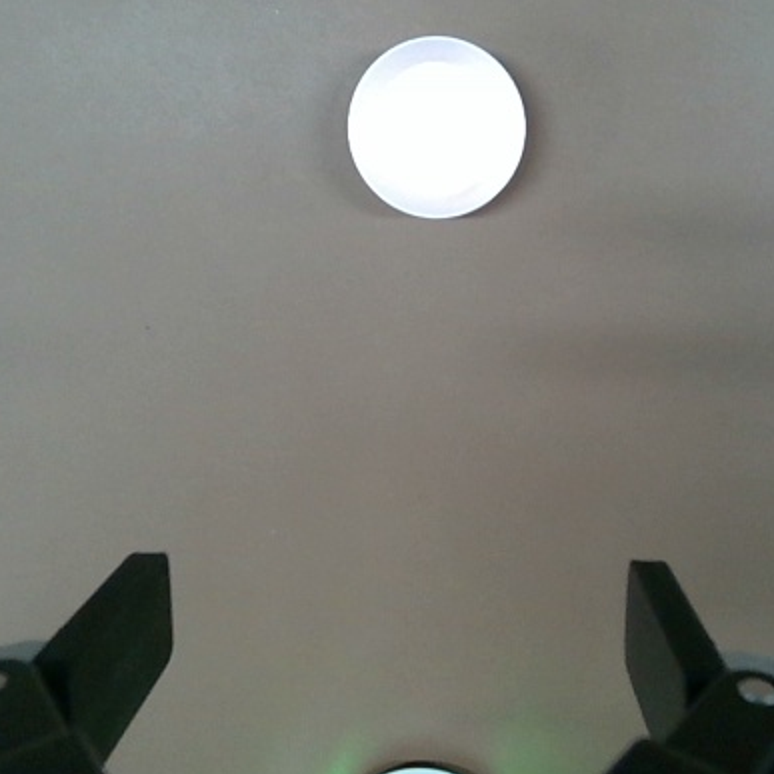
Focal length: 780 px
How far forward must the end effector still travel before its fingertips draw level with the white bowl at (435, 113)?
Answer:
16.1 inches.
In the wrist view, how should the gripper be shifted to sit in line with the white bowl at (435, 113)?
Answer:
0.0 inches right, 6.7 inches up.
